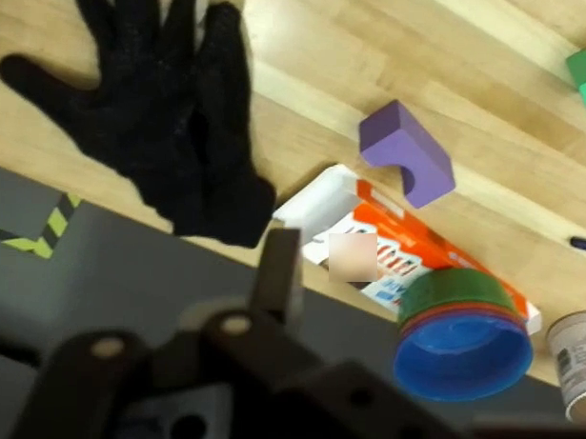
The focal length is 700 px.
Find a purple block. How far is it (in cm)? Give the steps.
Pixel: (398, 144)
Edges: (369, 116), (442, 195)
Size in the image = √((442 - 369)² + (195 - 116)²) = 108 px
Actual size ≈ 8.4 cm
Distance = focal length × actual size / size in the image = 700 × 8.4 / 108 = 54.4 cm
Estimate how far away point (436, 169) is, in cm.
53.4
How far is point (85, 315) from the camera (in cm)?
231.2
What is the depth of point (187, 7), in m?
0.460
